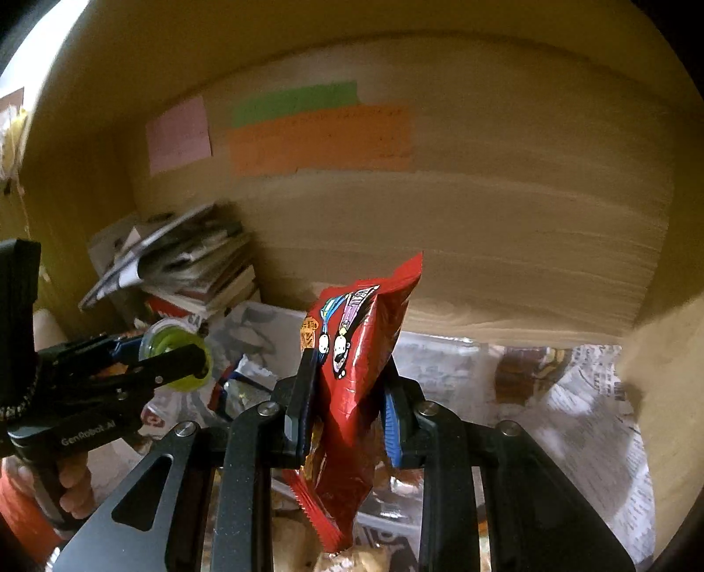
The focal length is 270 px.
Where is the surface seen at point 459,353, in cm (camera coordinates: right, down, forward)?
(13.5, 7.2, 29.6)

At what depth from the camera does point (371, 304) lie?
0.092 m

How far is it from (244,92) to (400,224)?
22.4 cm

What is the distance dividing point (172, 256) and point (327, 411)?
25.7 centimetres

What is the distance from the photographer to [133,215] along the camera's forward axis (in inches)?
14.44

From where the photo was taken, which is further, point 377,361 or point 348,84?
point 348,84

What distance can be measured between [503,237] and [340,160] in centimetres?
17.4

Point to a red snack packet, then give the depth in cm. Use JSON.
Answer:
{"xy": [356, 378], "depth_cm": 8.6}

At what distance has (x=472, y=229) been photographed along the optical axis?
23.4cm

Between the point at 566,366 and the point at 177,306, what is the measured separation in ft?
1.598

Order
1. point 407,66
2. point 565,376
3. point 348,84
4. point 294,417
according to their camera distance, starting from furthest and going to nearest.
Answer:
point 565,376 > point 348,84 > point 407,66 > point 294,417

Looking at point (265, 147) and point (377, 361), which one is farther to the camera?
point (265, 147)

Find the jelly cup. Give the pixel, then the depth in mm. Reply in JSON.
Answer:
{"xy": [172, 339], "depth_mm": 163}

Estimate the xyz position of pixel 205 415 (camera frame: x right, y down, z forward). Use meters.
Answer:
(-0.149, 0.132, 0.243)

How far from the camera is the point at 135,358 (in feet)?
0.490

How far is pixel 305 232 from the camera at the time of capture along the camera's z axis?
30.0 cm

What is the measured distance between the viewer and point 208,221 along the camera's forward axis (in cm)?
31.7

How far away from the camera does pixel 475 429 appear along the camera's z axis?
6.7cm

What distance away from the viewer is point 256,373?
0.772ft
